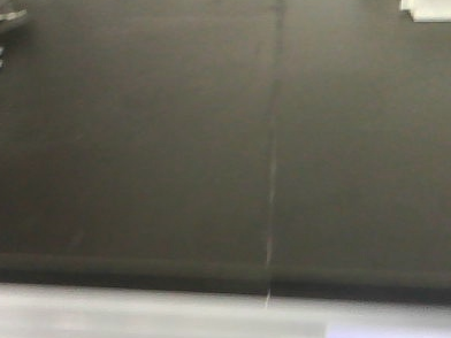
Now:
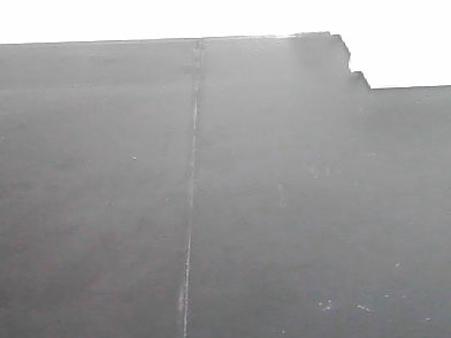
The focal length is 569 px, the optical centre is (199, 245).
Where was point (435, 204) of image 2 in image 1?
[449, 83]
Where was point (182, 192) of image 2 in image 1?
[269, 74]
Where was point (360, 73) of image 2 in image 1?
[407, 11]
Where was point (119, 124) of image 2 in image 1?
[221, 38]
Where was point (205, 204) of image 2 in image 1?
[286, 81]
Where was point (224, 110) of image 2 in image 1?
[301, 32]
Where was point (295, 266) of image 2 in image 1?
[346, 110]
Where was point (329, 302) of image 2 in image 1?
[367, 126]
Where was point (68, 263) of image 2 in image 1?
[195, 106]
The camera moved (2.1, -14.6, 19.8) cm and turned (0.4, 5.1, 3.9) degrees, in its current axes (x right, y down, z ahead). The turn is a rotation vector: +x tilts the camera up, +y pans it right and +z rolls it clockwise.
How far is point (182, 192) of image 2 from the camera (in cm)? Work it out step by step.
In image 1: (269, 74)
Lens distortion: small
Without the rotation = (269, 74) rotated by (-0.4, -5.1, -3.9) degrees = (206, 77)
Disparity in y = 77 − 192 = -115 px
Pixels from centre = 77 − 245 = -168 px
Depth = (focal length × move down − pixels from centre × move ahead) / disparity = (569 × (-14.6) − (-168) × 19.8) / (-115) = (-8307.4 − (-3326.4)) / (-115) = -4981 / (-115) = 43.3 cm
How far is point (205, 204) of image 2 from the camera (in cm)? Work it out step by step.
In image 1: (286, 81)
Lens distortion: small
Without the rotation = (286, 81) rotated by (-0.4, -5.1, -3.9) degrees = (224, 83)
Disparity in y = 83 − 204 = -121 px
Pixels from centre = 83 − 245 = -162 px
Depth = (focal length × move down − pixels from centre × move ahead) / disparity = (569 × (-14.6) − (-162) × 19.8) / (-121) = (-8307.4 − (-3207.6)) / (-121) = -5099.8 / (-121) = 42.1 cm
